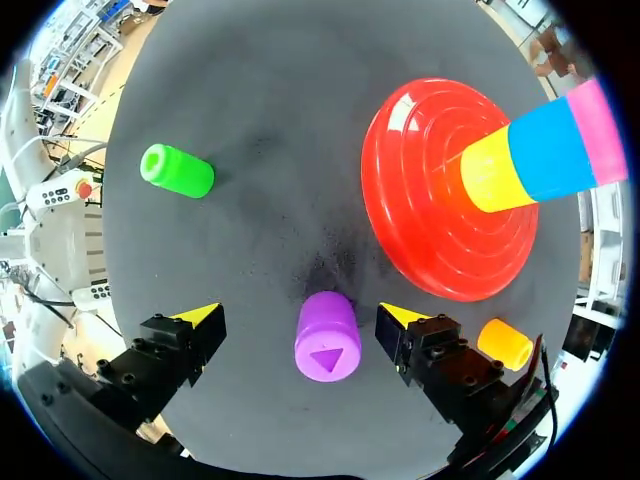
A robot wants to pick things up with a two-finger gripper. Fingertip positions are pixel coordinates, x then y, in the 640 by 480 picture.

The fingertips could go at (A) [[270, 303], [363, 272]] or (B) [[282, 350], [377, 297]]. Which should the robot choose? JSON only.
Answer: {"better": "B", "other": "slips"}

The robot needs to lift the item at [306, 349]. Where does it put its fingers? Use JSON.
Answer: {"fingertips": [[282, 325], [374, 326]]}

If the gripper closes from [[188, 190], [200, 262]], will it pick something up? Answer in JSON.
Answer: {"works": false, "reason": "finger_hits_object"}

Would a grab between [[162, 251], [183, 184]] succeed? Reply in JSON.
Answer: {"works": false, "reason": "finger_hits_object"}

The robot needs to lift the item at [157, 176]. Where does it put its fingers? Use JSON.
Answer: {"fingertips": [[171, 207], [198, 140]]}

